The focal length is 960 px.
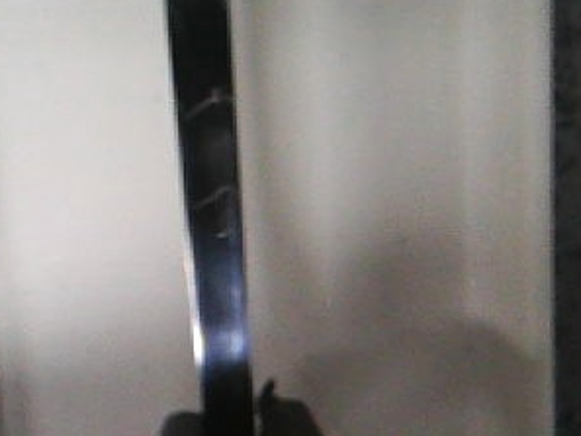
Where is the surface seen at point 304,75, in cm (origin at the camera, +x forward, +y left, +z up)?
(13.3, -0.2, 2.0)

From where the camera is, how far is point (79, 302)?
13.5 centimetres

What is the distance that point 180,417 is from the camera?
11.0cm

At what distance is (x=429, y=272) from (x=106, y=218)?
4.5 cm

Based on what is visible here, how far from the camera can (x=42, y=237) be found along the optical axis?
13.5 centimetres

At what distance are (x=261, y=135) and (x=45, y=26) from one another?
0.034 metres

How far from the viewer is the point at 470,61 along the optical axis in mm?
129

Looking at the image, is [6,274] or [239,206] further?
[6,274]

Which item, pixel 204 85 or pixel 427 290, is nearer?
pixel 204 85

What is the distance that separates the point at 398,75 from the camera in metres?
0.132

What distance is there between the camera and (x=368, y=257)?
133mm

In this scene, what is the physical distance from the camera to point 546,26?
0.420 ft

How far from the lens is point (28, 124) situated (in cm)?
13.4

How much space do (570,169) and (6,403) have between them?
8.6 centimetres

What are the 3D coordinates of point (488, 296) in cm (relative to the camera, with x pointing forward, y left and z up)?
(13.1, -2.6, -1.0)

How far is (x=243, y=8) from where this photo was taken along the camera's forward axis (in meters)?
0.132

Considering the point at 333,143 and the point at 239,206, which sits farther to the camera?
the point at 333,143

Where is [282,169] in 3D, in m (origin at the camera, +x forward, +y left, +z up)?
(0.133, 0.001, 0.007)

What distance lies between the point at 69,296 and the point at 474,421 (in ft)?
0.193

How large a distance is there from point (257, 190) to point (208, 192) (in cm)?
2.5

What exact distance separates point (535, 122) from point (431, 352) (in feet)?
0.111
